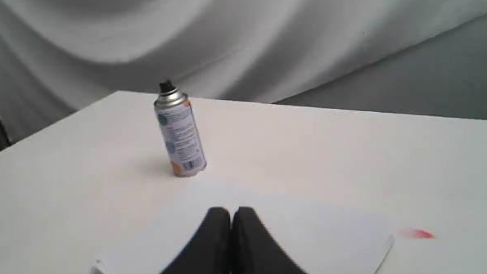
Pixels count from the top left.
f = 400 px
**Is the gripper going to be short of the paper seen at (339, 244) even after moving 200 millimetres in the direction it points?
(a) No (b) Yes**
b

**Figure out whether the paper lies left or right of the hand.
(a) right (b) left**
a

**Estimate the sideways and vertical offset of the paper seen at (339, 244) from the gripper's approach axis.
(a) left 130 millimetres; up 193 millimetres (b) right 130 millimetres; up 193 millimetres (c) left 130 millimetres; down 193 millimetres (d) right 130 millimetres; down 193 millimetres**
d

